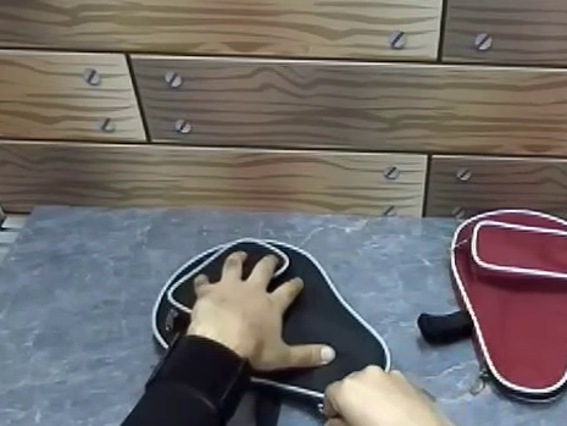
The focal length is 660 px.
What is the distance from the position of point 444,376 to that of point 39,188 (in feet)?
1.952

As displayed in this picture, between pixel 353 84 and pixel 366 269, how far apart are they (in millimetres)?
228

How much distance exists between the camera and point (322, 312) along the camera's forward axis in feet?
2.395

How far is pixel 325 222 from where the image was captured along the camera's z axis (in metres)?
0.894

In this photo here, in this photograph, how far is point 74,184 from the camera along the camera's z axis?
933 millimetres

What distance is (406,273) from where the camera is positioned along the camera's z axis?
813 millimetres

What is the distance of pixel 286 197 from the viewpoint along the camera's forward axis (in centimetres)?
90.4

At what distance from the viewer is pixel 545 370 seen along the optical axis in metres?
0.672

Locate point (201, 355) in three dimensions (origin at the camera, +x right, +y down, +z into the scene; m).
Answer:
(-0.067, 0.120, 0.565)

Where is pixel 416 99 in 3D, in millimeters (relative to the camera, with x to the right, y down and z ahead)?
(156, -134, 772)

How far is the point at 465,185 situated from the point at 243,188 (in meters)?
0.294

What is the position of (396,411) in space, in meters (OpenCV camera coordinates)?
(0.094, 0.167, 0.545)

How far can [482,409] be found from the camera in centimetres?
66.3

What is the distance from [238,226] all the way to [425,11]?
1.226 ft

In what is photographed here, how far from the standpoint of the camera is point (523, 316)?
728 millimetres

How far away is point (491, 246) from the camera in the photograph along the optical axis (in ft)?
2.523
